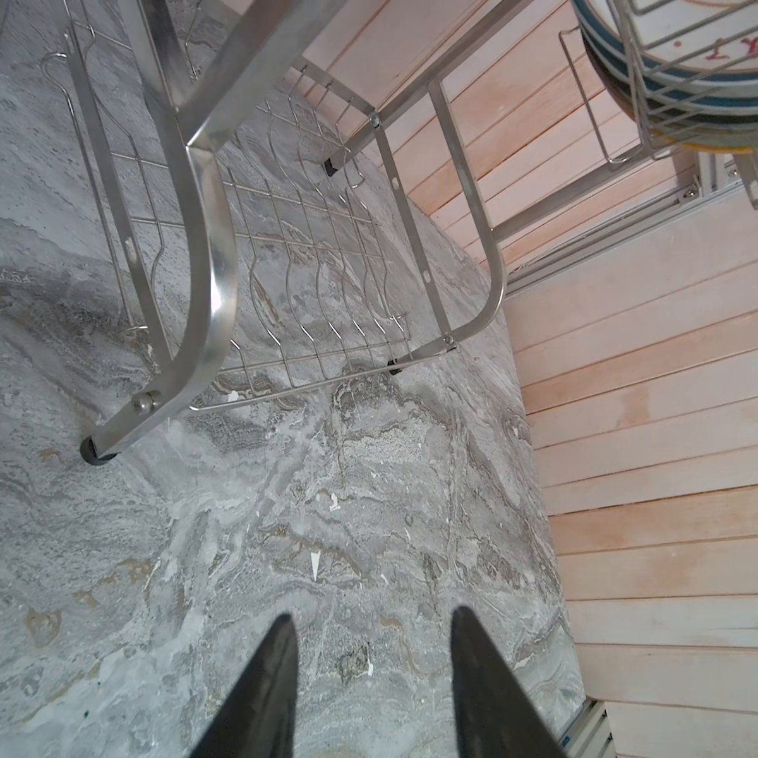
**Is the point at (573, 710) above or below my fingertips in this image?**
below

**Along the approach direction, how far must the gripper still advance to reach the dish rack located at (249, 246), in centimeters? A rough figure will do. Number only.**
31

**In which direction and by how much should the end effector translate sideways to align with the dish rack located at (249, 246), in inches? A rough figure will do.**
left by 4

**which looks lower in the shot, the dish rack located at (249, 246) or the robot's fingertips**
the robot's fingertips

